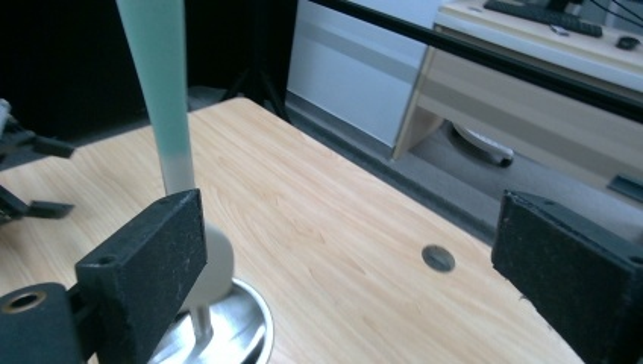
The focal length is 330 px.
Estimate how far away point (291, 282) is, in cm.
41.4
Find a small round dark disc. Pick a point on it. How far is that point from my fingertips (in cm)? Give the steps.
Where the fingertips would meet: pixel (346, 207), depth ≈ 11.2 cm
Small round dark disc: pixel (439, 258), depth ≈ 47.8 cm
Forward = object depth − fingertip depth = 47.8 − 11.2 = 36.6 cm
Right of the fingertips ≈ 16.4 cm
Down from the fingertips ≈ 10.2 cm
Straight-line distance = √(forward² + right² + down²) = √(36.6² + 16.4² + 10.2²) = 41.4 cm
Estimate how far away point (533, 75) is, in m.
0.854
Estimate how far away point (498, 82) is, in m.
1.231
